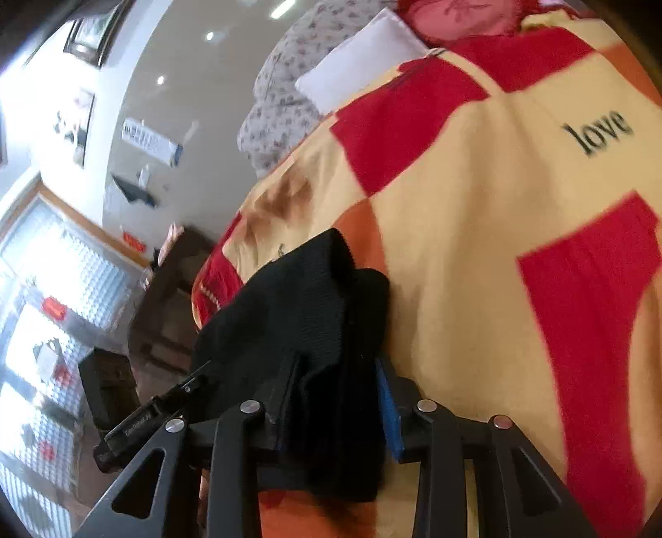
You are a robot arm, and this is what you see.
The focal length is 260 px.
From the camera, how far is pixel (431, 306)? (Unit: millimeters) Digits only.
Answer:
115
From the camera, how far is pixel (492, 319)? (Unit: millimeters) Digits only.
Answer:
93
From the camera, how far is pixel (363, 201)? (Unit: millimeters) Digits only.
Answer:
170
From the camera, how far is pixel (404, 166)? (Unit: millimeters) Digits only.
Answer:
147
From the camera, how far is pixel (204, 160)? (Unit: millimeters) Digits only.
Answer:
1225
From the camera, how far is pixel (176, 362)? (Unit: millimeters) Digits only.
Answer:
1876
